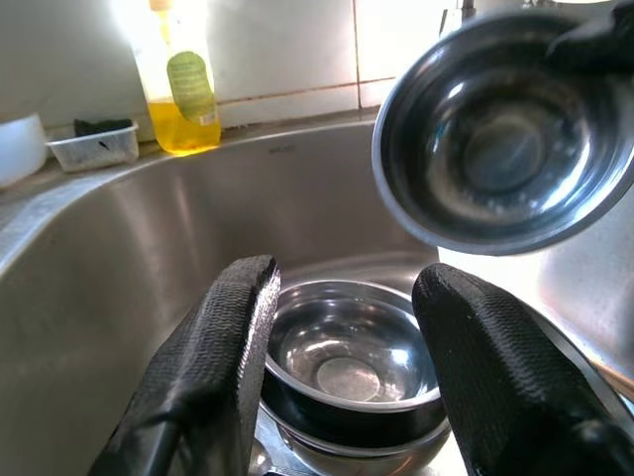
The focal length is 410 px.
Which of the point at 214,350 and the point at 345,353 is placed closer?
the point at 214,350

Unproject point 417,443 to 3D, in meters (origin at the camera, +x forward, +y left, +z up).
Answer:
(0.273, -0.067, -0.140)

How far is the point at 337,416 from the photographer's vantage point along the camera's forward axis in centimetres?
25.8

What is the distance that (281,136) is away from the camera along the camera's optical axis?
18.31 inches

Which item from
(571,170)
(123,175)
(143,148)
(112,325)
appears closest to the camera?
(571,170)

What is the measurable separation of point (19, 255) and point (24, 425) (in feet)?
0.338

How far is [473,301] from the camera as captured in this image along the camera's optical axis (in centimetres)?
7.5

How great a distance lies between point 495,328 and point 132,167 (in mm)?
405

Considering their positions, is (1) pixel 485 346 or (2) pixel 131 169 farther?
(2) pixel 131 169

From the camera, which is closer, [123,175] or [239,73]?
[123,175]

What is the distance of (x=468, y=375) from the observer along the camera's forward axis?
7.1 centimetres

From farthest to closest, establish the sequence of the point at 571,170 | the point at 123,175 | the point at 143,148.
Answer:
the point at 143,148 → the point at 123,175 → the point at 571,170

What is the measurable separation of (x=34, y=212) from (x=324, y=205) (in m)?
0.293

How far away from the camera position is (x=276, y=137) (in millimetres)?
464

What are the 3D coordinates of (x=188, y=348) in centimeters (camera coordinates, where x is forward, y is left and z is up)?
(6.2, 2.0, -1.7)

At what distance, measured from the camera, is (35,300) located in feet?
0.813

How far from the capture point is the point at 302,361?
0.343m

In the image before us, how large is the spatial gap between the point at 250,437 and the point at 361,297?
0.323 m

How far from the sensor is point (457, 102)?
255 millimetres

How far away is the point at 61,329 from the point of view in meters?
0.265

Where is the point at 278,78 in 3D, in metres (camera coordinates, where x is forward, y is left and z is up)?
(0.490, 0.049, 0.193)

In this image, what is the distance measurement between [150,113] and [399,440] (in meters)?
0.390

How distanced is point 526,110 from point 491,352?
226 mm
